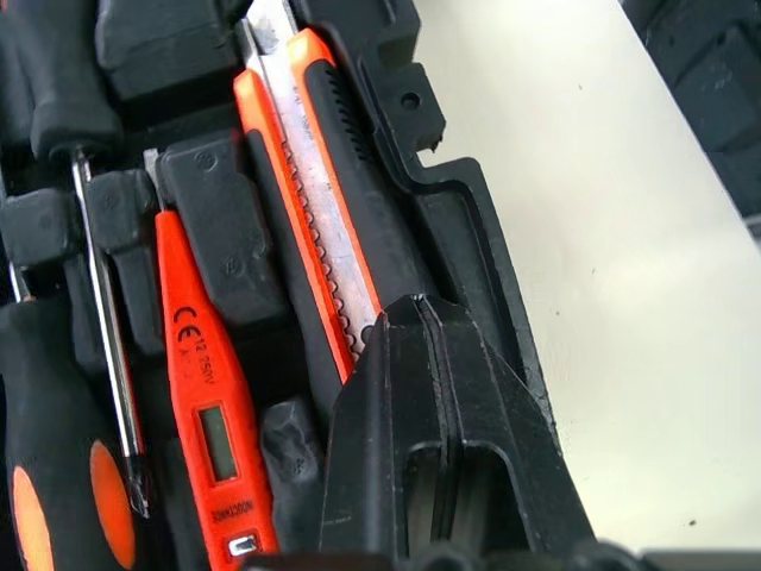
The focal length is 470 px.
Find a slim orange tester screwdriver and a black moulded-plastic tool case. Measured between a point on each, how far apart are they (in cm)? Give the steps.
Slim orange tester screwdriver: at (212, 405), depth ≈ 10.6 cm
Black moulded-plastic tool case: at (170, 60), depth ≈ 12.4 cm
Offset in the image plane ≈ 8.9 cm
Depth offset = 12.4 − 10.6 = 1.8 cm
Total distance = √(offset in the image plane² + depth offset²) = √(8.9² + 1.8²) = 9.1 cm
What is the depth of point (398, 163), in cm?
11.2
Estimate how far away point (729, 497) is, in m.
0.12
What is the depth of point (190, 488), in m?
0.11
